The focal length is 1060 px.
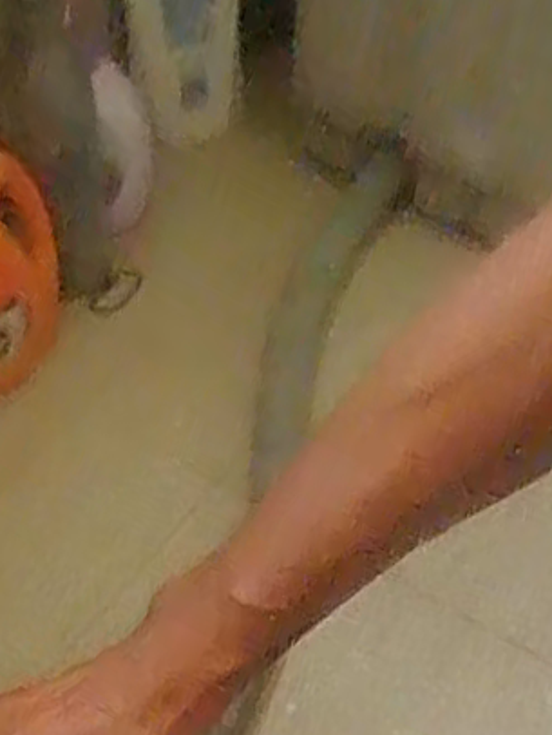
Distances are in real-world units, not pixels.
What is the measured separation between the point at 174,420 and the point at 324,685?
0.338 metres

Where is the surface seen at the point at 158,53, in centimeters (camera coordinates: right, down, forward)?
(-10.6, -28.0, 97.4)

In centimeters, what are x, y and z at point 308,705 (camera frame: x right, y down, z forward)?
(1.8, 18.6, 57.0)

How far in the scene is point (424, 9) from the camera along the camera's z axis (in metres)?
0.872

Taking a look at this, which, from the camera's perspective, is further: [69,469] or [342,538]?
[69,469]

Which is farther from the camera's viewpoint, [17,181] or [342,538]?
[17,181]

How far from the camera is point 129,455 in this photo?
82.1 cm

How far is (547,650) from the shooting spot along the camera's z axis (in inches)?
23.64

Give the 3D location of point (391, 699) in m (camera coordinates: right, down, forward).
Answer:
(0.065, 0.185, 0.578)

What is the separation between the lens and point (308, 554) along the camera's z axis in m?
0.327

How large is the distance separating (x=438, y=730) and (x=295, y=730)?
0.079m

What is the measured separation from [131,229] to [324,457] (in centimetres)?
59.7

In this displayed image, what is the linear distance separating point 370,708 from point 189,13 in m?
0.629

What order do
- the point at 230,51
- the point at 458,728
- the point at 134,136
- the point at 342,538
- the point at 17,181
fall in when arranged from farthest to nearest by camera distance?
the point at 230,51 > the point at 134,136 > the point at 17,181 > the point at 458,728 > the point at 342,538

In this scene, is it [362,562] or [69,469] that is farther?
[69,469]

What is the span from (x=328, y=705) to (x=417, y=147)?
0.510m

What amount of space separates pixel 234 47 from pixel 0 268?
38.9cm

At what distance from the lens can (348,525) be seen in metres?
0.325

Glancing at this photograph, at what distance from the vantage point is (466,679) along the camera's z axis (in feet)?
1.929

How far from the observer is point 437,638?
0.604 metres

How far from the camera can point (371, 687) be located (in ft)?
1.910

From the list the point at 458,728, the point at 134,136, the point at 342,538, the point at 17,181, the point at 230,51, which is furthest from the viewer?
the point at 230,51

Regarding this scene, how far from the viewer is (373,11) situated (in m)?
0.911
